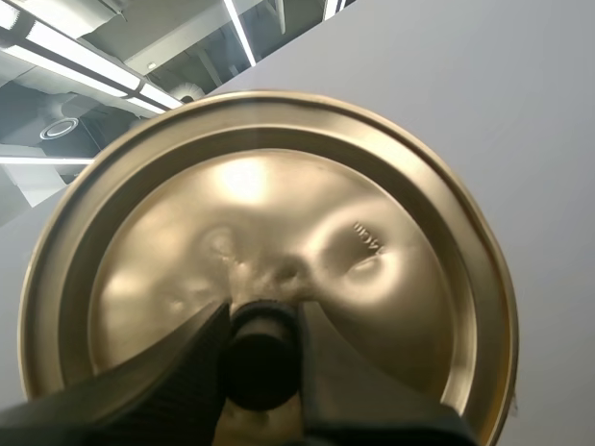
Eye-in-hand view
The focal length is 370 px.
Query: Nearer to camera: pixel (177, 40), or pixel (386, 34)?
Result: Pixel (386, 34).
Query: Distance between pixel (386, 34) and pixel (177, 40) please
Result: 1.79 metres.
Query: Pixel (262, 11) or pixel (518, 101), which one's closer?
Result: Pixel (518, 101).
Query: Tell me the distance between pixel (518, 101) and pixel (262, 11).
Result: 1.94 metres.
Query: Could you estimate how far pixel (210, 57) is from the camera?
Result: 2.02 metres.
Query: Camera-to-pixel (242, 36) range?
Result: 2.01 metres.
